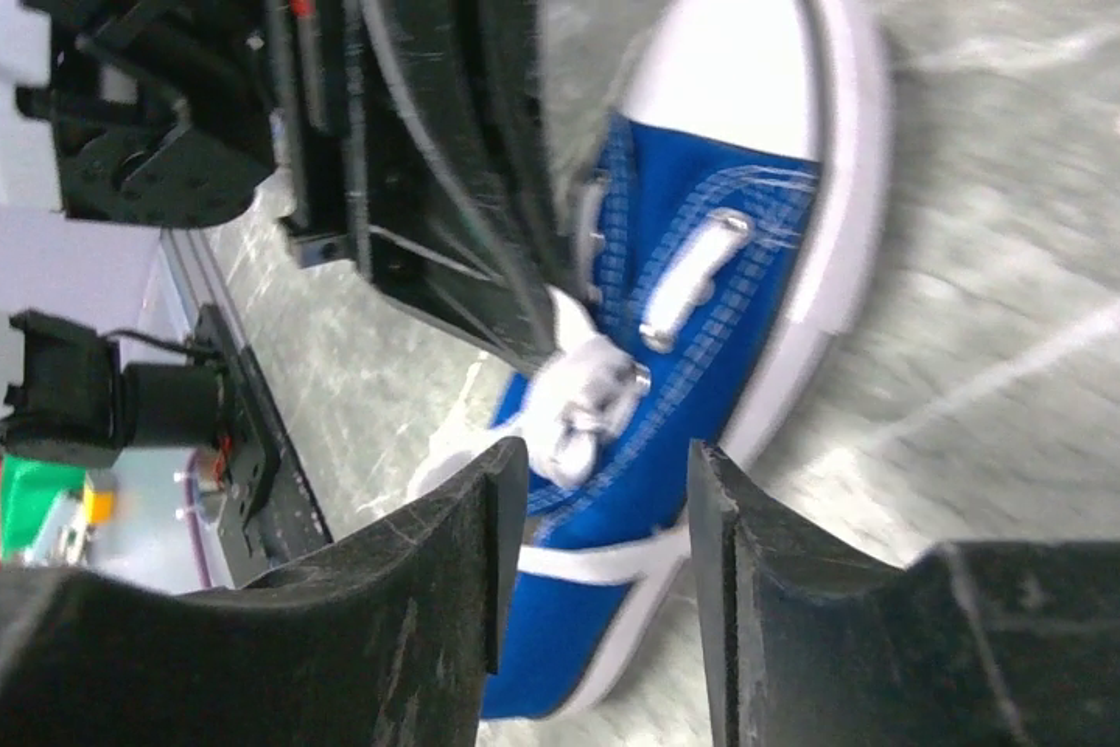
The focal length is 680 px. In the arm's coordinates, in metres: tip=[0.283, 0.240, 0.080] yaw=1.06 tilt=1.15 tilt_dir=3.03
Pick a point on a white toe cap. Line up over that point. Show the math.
White toe cap: at (724, 86)
Where the gripper would land: (772, 456)
Error right in the image ≈ 0.016 m, ignoring height (the point only appears left of the landing spot because of the viewpoint)
Error up in the image ≈ 0.093 m
Image right, in the arm's axes = (cos(yaw), sin(yaw)) = (cos(1.06), sin(1.06)) = (0.489, 0.872)
Image up, in the arm's axes = (-sin(yaw), cos(yaw)) = (-0.872, 0.489)
Move = error right * image right + error up * image up = 0.016 * (0.489, 0.872) + 0.093 * (-0.872, 0.489) = (-0.073, 0.059) m
New position = tip + move = (0.283, 0.240) + (-0.073, 0.059) = (0.210, 0.299) m
Distance to move = sqrt((-0.073)^2 + 0.059^2) = 0.094 m
Lined up before moving (within 0.02 m)? 0.094 >= 0.02, so no
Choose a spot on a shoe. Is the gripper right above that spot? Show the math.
Shoe: at (733, 195)
Where the gripper would land: (772, 456)
Error right in the image ≈ 0.016 m, ignoring height (the point only appears left of the landing spot because of the viewpoint)
Error up in the image ≈ 0.064 m
Image right, in the arm's axes = (cos(yaw), sin(yaw)) = (cos(1.06), sin(1.06)) = (0.489, 0.872)
Image up, in the arm's axes = (-sin(yaw), cos(yaw)) = (-0.872, 0.489)
Move = error right * image right + error up * image up = 0.016 * (0.489, 0.872) + 0.064 * (-0.872, 0.489) = (-0.048, 0.045) m
New position = tip + move = (0.283, 0.240) + (-0.048, 0.045) = (0.235, 0.285) m
Distance to move = sqrt((-0.048)^2 + 0.045^2) = 0.066 m
Lined up (within 0.02 m)? 0.066 >= 0.02, so no
